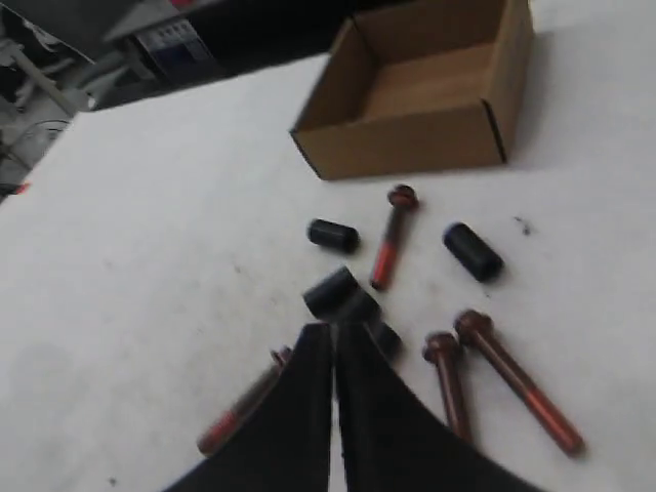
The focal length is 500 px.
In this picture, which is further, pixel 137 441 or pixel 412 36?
pixel 412 36

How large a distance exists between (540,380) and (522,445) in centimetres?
2.6

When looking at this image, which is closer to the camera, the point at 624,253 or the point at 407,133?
the point at 624,253

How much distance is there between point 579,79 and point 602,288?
132 millimetres

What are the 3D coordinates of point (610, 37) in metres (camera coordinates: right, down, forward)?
(0.162, -0.109, 0.295)

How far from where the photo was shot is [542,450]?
0.186 metres

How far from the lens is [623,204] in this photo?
9.06 inches

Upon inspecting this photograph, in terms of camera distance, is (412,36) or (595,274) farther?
(412,36)

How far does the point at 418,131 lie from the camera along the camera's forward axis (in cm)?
27.6

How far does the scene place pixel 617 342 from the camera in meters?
0.198

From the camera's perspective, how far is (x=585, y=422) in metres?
0.187

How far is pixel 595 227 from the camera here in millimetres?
229

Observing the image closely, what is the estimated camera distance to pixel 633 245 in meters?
0.218

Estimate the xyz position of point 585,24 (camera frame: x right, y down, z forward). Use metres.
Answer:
(0.154, -0.122, 0.309)

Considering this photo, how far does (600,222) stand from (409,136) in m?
0.105

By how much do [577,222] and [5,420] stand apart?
1.084ft

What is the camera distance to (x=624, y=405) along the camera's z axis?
18.5 centimetres
